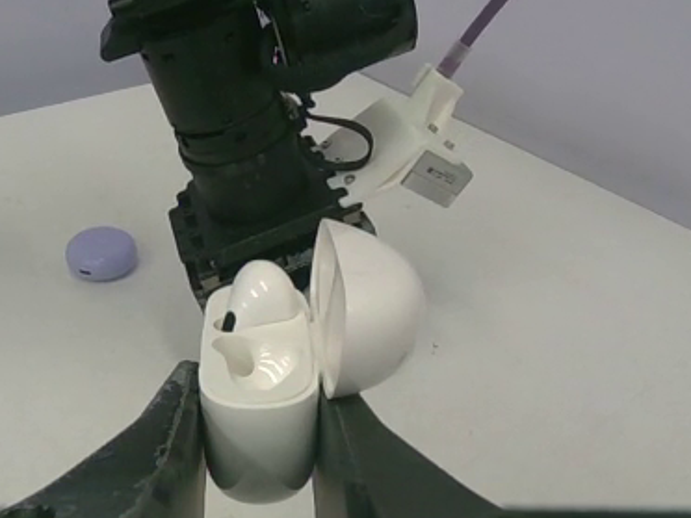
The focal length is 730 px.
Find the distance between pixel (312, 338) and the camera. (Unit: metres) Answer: 0.129
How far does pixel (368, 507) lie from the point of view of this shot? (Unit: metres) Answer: 0.076
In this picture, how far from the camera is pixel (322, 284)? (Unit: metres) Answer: 0.133
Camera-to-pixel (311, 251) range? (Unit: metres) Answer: 0.374
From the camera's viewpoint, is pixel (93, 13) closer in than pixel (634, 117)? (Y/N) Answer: N
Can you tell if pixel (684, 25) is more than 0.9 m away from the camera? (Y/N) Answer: N
